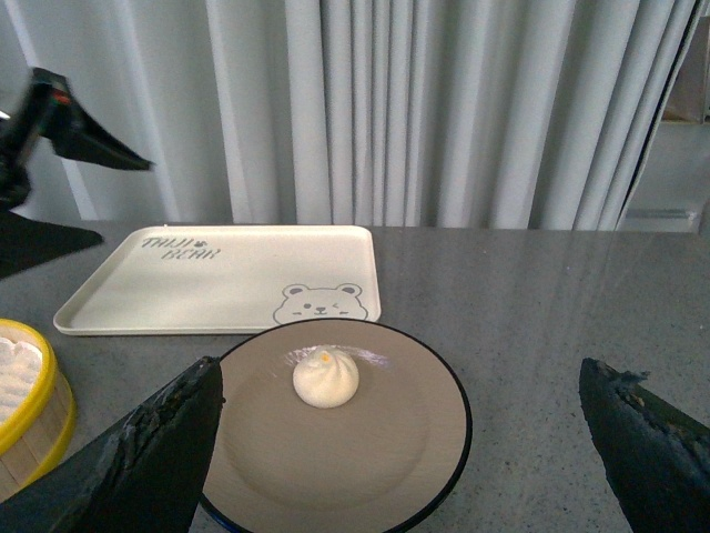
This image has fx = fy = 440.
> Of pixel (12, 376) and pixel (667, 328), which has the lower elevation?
pixel (667, 328)
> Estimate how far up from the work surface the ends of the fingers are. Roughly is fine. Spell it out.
nine inches
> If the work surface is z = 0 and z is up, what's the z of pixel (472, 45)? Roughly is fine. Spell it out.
eleven inches
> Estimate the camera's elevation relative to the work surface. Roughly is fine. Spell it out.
twelve inches
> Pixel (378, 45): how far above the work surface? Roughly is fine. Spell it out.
eleven inches
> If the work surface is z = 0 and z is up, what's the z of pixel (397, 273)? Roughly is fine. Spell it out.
zero inches
